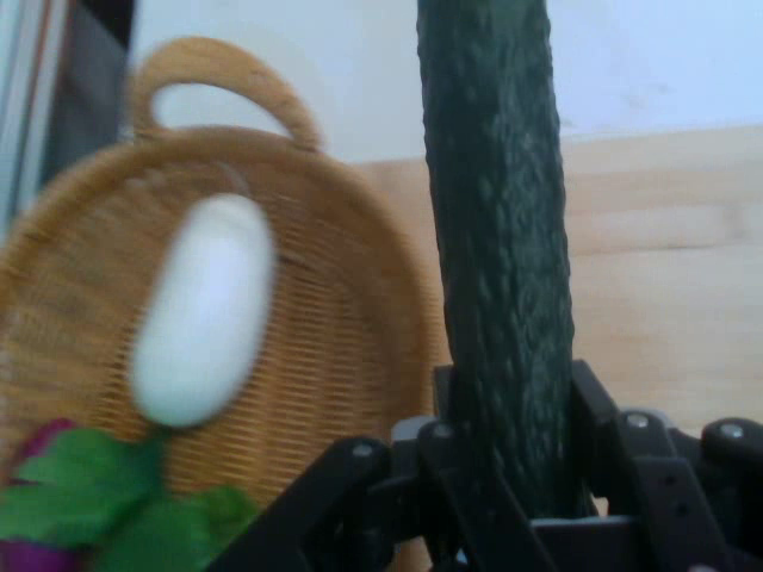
[request] To centre the cucumber, which direction would be counterproductive to pan, right or left?
[reply] left
[request] Is the cucumber lost if only the left half of the frame is kept?
[reply] yes
